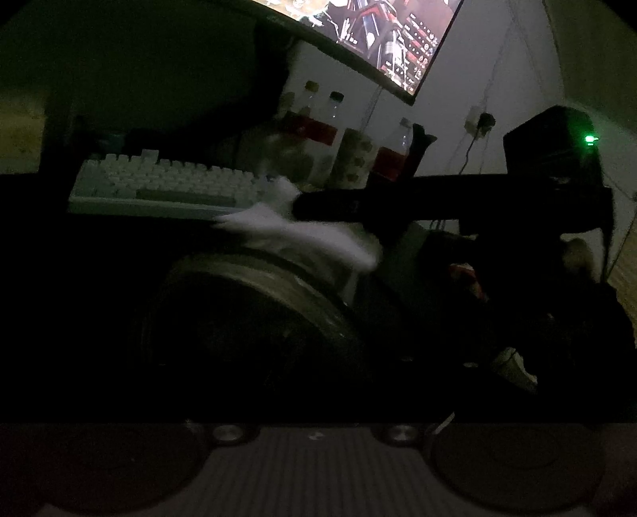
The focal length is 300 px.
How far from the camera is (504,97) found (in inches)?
38.33

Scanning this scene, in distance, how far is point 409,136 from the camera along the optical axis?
2.079 ft

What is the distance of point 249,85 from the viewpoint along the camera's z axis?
19.82 inches

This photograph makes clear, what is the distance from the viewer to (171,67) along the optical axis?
0.398 m

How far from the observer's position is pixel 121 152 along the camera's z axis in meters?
0.353

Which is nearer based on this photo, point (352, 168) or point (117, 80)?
point (117, 80)

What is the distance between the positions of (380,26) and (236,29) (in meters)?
0.287

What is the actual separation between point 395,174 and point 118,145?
0.584 m

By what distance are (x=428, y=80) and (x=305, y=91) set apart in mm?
477

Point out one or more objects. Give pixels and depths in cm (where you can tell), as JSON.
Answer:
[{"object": "container", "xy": [254, 317]}, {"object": "monitor", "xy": [382, 36], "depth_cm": 32.9}, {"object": "white tissue", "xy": [295, 234]}, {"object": "keyboard", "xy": [167, 187], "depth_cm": 30.0}]

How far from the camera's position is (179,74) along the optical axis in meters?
0.416

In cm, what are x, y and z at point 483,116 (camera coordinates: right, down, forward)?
(70.5, -65.8, 96.0)

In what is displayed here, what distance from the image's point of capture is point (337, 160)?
62.4 cm

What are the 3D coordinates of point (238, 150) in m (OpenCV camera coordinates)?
(-0.167, -0.268, 0.591)

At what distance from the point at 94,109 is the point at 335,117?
20.15 inches

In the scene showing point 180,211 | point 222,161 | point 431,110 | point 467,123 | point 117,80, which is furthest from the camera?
point 467,123

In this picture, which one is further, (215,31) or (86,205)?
(215,31)

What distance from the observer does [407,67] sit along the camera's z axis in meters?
0.391
